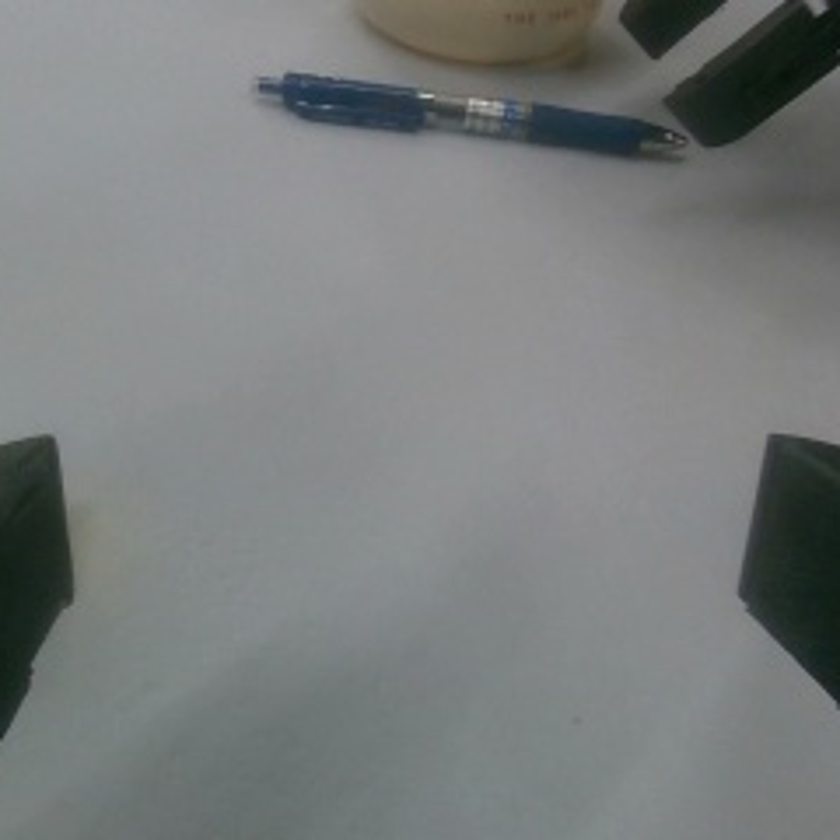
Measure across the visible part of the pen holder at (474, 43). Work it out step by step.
True size ~ 8.2 cm
Edges: (379, 31), (589, 31)
Size in pixels = 589 - 379 = 210 px
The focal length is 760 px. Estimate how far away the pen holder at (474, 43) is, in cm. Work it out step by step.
Distance from the camera = focal length * true size / size in pixels = 760 * 8.2 / 210 = 29.7 cm
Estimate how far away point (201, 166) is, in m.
0.235
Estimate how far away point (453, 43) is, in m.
0.283
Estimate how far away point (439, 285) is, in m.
0.204
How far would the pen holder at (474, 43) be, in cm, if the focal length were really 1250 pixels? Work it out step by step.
Distance from the camera = focal length * true size / size in pixels = 1250 * 8.2 / 210 = 48.8 cm
